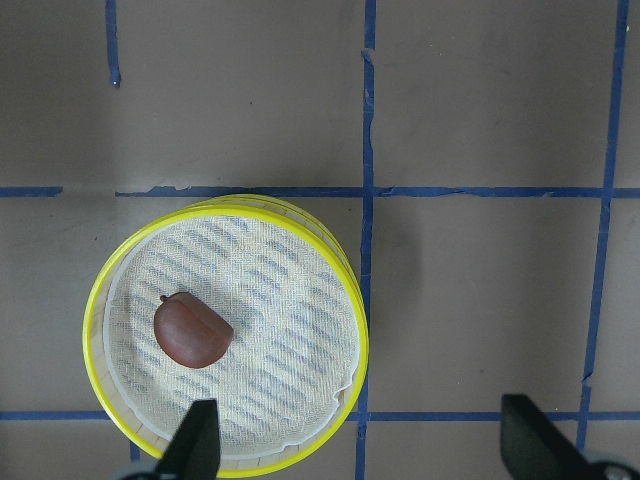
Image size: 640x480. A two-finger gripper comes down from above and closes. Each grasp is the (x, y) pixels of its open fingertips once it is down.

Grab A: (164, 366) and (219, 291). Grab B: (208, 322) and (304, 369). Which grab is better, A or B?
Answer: A

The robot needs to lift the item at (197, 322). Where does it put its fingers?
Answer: [[166, 364], [221, 296]]

